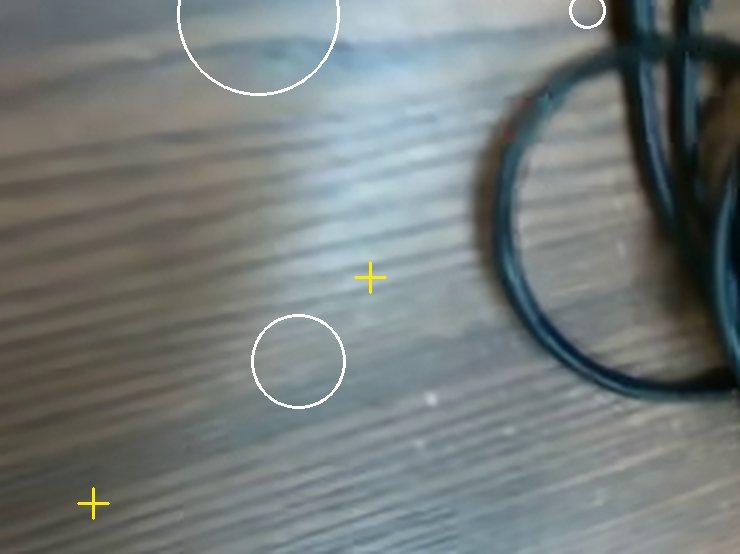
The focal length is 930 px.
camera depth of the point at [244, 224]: 191 mm
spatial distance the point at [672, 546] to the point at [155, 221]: 139 mm
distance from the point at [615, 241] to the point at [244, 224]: 79 mm
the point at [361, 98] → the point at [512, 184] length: 35 mm
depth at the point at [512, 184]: 195 mm
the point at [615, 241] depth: 203 mm
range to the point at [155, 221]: 189 mm
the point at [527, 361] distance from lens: 203 mm
